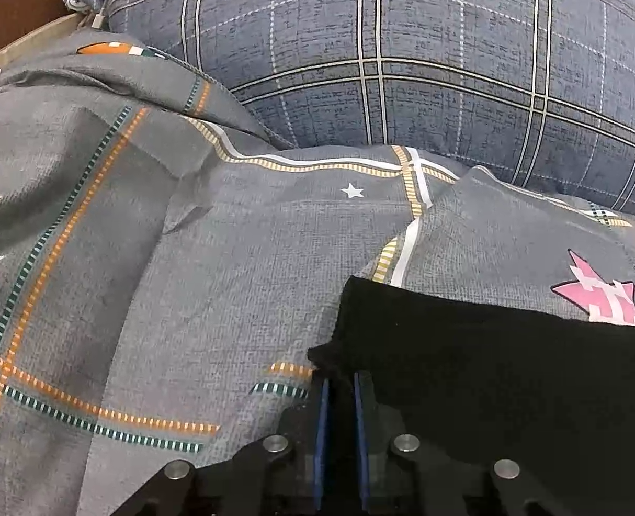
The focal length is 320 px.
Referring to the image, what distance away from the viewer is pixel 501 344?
0.399 feet

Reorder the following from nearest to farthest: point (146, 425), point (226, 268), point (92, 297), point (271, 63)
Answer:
point (146, 425), point (92, 297), point (226, 268), point (271, 63)

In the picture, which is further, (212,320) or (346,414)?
(212,320)

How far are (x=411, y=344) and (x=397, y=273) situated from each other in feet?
0.133

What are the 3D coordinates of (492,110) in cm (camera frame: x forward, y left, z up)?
(23.5, -15.1, 13.7)

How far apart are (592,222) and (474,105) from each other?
151mm

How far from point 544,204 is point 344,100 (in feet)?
0.631

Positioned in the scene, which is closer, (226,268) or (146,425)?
(146,425)

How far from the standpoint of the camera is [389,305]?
5.59 inches

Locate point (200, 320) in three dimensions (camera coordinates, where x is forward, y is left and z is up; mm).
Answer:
(153, 60, -30)

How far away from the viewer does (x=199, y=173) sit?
0.694 feet

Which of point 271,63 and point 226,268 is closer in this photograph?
point 226,268

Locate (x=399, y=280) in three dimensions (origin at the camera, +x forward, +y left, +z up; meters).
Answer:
(0.152, -0.040, -0.010)

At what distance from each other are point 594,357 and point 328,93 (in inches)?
10.68

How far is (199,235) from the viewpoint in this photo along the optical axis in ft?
0.635

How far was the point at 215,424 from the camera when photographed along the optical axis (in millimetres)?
116

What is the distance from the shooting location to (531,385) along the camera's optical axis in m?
0.105

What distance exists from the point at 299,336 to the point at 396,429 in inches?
2.72

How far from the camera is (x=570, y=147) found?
233 mm

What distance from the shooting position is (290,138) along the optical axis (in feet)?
0.952

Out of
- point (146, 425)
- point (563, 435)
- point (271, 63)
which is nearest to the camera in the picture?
point (563, 435)

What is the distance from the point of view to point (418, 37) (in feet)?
0.701

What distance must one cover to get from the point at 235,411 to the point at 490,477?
9.9cm
